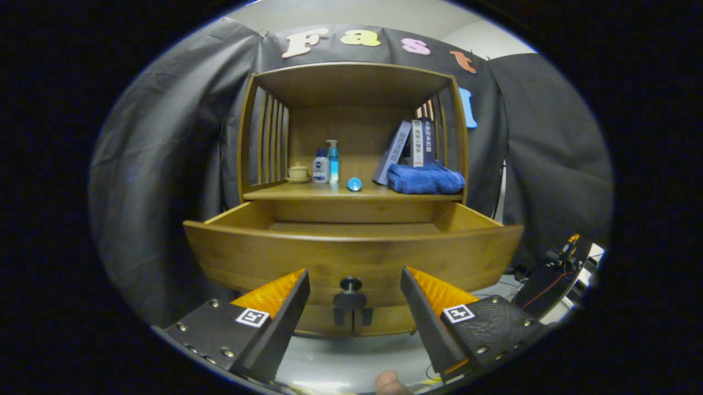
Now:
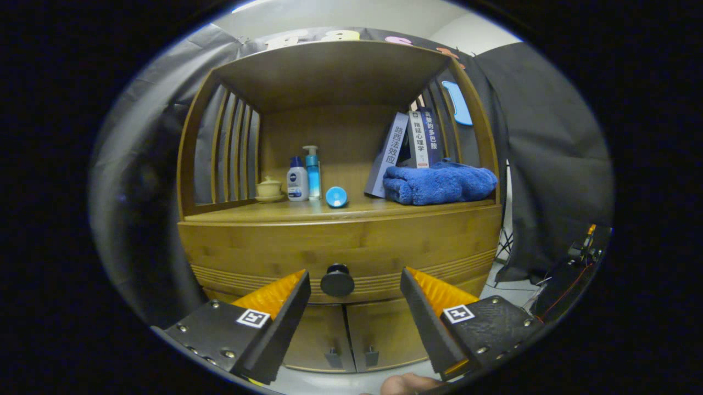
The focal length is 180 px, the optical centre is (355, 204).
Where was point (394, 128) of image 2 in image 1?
[399, 133]
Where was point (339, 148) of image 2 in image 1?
[354, 143]
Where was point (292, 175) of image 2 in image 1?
[317, 163]
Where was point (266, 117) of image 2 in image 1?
[293, 111]
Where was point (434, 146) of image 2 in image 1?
[428, 149]
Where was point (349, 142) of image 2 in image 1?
[363, 138]
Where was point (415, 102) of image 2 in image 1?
[420, 109]
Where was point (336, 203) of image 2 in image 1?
[354, 188]
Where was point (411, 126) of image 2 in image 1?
[412, 132]
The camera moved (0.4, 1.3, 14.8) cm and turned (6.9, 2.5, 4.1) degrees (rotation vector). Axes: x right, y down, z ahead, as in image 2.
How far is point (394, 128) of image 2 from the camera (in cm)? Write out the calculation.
Match in image 1: (399, 133)
Lens distortion: too large to triangulate
Estimated depth ≈ 41.0 cm
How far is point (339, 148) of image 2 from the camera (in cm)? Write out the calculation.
Match in image 1: (354, 143)
Lens distortion: too large to triangulate
Estimated depth ≈ 56.0 cm
